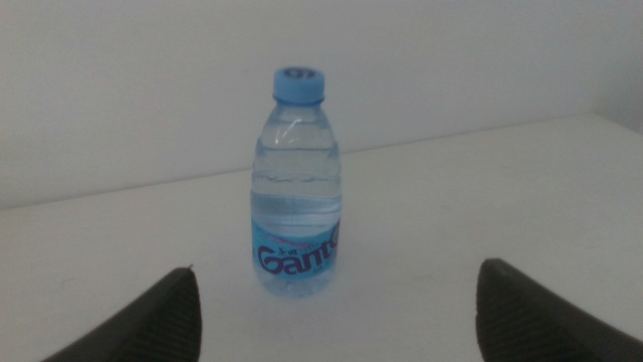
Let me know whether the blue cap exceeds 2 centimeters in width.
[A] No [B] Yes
[B] Yes
